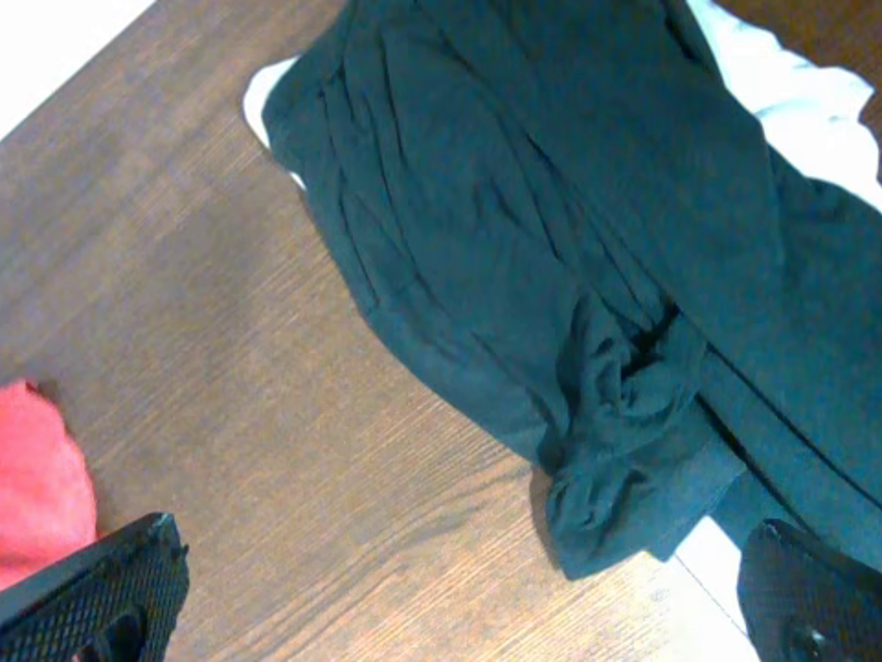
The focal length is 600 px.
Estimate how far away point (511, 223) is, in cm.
35.9
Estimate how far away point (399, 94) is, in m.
0.373
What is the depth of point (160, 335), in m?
0.407
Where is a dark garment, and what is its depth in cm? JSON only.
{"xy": [660, 306], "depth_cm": 34.5}
